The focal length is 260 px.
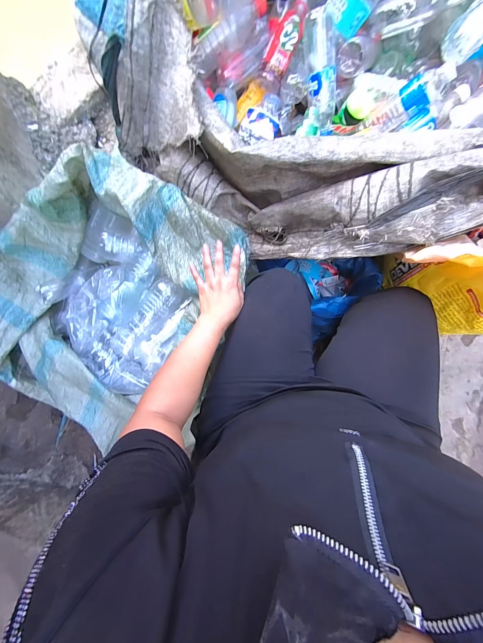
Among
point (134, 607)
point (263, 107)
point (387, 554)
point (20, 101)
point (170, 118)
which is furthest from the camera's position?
point (20, 101)

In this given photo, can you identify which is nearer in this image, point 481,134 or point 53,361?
point 481,134

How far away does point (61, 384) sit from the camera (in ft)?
2.311

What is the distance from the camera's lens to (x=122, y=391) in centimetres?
71.9

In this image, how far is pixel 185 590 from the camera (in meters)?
0.141

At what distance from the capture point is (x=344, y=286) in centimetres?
81.3

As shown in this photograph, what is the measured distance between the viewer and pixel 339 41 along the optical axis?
1.837 feet

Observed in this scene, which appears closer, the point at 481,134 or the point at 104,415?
the point at 481,134

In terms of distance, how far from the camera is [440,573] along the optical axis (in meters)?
0.162

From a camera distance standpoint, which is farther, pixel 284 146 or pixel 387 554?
pixel 284 146

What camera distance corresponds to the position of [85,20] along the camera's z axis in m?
0.547

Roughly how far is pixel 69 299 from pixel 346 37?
918 mm

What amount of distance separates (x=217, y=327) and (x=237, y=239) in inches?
8.49

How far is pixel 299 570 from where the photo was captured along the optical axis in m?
0.130

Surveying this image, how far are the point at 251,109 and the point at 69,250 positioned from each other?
58.7 cm

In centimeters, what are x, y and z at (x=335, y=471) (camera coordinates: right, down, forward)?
(7.9, 12.8, 22.1)

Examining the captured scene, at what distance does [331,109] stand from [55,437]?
1424 millimetres

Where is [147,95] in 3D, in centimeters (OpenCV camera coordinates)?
(-19.6, -47.0, 54.1)

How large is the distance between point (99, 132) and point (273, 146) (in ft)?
3.829

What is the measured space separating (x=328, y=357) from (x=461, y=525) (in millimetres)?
352

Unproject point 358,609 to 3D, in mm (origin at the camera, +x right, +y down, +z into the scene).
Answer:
(55, 136, 123)

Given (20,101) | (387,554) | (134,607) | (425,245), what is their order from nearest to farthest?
(134,607) < (387,554) < (425,245) < (20,101)

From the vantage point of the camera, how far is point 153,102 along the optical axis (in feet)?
1.800
